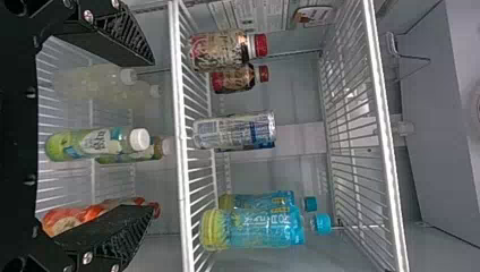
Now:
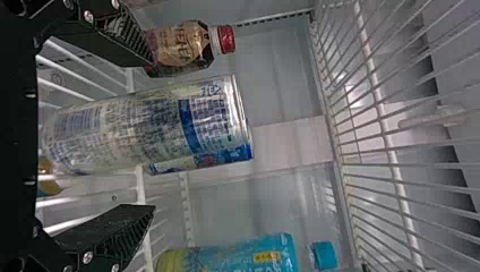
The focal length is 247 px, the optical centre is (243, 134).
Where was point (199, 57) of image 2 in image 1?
[247, 85]
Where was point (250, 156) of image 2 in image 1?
[273, 145]
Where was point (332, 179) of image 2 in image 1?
[325, 164]
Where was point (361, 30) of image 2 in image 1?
[342, 79]
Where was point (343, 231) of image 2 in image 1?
[329, 199]
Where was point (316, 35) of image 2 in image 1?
[323, 66]
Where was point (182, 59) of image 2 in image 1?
[237, 86]
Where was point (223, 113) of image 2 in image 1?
[267, 128]
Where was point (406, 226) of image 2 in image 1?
[355, 189]
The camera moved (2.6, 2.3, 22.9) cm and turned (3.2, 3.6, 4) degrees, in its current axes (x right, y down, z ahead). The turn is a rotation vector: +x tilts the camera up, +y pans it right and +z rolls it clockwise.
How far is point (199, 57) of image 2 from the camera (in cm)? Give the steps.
Match in image 1: (247, 85)
Lens distortion: small
Without the rotation = (247, 85) rotated by (-3.2, -3.6, -4) degrees = (229, 100)
Shift in y = 100 − 57 = 43 px
Pixels from centre = 100 − 134 = -34 px
Depth = (focal length × move down − pixels from centre × move ahead) / shift = (247 × 2.3 − (-34) × 22.9) / 43 = (568.1 − (-778.6)) / 43 = 1346.7 / 43 = 31.3 cm
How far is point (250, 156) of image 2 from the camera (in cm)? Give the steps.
Match in image 1: (273, 145)
Lens distortion: small
Without the rotation = (273, 145) rotated by (-3.2, -3.6, -4) degrees = (259, 157)
Shift in x = 259 − 250 = 9 px, too small to triangulate
Depth by eye ≈ 29.0 cm
